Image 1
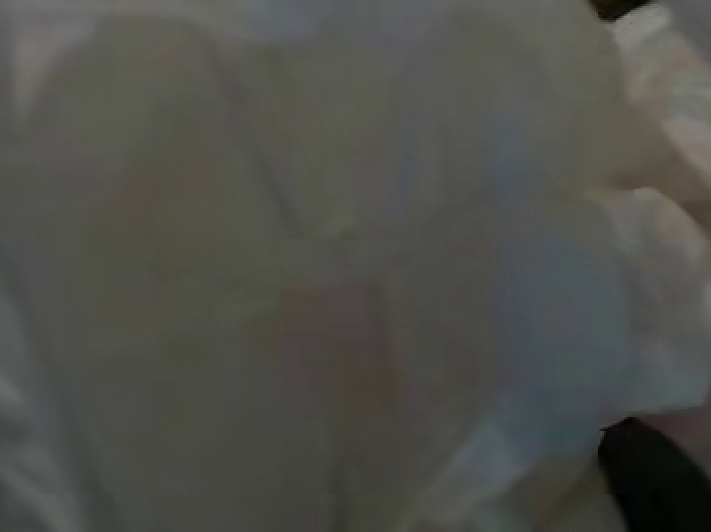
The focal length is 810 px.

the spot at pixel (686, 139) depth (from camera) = 0.133 meters
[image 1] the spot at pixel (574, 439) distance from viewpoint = 0.083 meters
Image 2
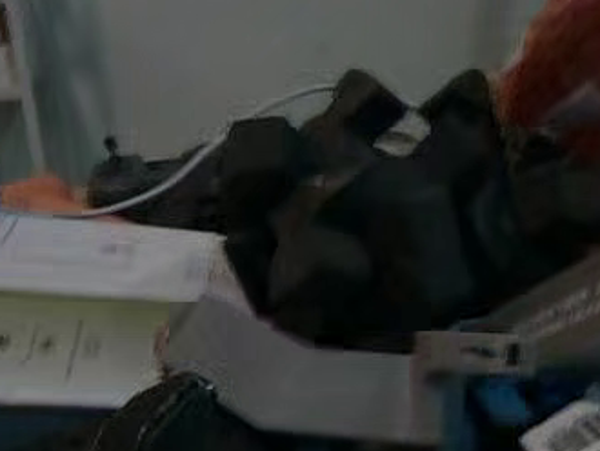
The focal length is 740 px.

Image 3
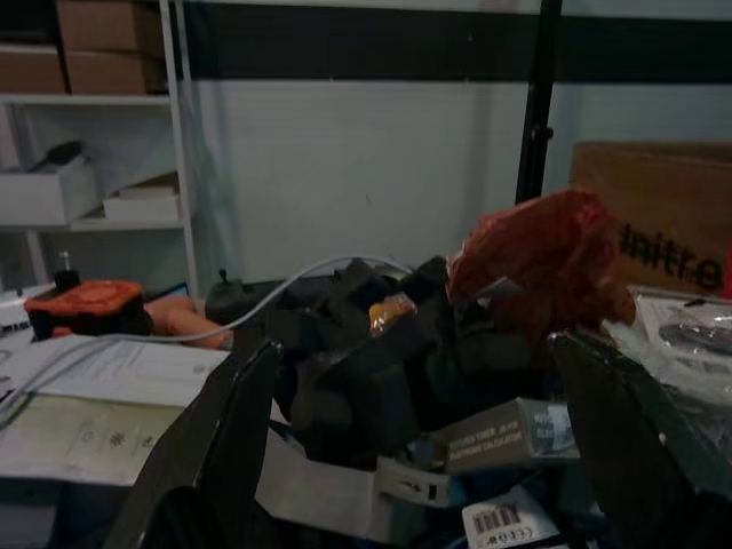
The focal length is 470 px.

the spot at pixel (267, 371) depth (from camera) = 0.098 meters
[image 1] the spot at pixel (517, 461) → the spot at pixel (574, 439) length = 0.008 meters
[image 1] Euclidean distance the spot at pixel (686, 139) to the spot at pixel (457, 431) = 0.079 meters
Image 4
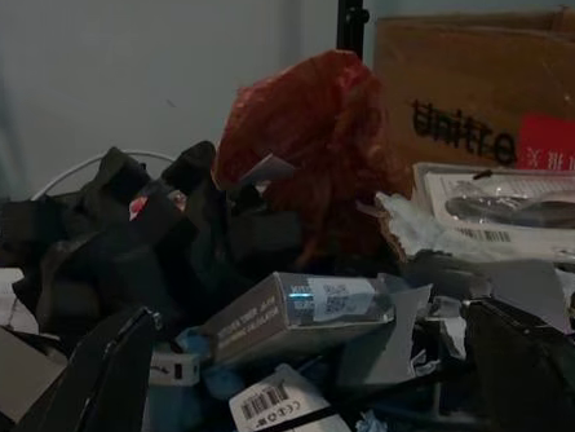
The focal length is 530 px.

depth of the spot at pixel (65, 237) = 0.231 meters
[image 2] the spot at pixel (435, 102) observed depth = 0.301 meters
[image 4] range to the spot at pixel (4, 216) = 0.230 meters
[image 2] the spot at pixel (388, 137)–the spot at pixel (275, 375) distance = 0.111 meters
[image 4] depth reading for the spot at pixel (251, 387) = 0.238 meters
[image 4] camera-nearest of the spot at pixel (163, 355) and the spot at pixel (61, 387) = the spot at pixel (61, 387)
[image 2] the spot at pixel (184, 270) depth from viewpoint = 0.285 meters
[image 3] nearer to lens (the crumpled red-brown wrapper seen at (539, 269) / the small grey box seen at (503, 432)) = the small grey box
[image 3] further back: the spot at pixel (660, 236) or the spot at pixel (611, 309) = the spot at pixel (660, 236)
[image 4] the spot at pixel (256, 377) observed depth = 0.259 meters
